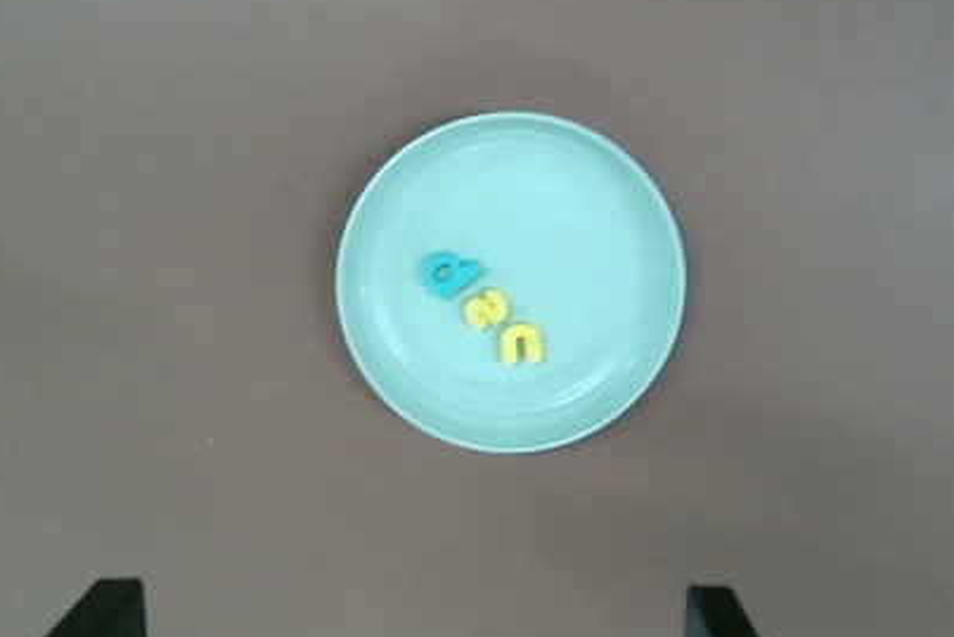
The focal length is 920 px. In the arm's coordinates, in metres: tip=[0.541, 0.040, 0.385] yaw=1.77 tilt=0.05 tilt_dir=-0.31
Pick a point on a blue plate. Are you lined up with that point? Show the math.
Blue plate: pixel (538, 197)
Where the gripper would land: (474, 271)
Offset right in the image ≈ 0.037 m
Offset up in the image ≈ 0.042 m
Image right, in the arm's axes = (cos(yaw), sin(yaw)) = (cos(1.77), sin(1.77)) = (-0.198, 0.980)
Image up, in the arm's axes = (-sin(yaw), cos(yaw)) = (-0.980, -0.198)
Move = offset right × image right + offset up × image up = 0.037 × (-0.198, 0.980) + 0.042 × (-0.980, -0.198) = (-0.048, 0.028) m
Target = tip + move = (0.541, 0.040) + (-0.048, 0.028) = (0.493, 0.068) m
Length of the move = √((-0.048)² + 0.028²) = 0.056 m
Lined up (within 0.02 m)? 0.056 ≥ 0.02, so no
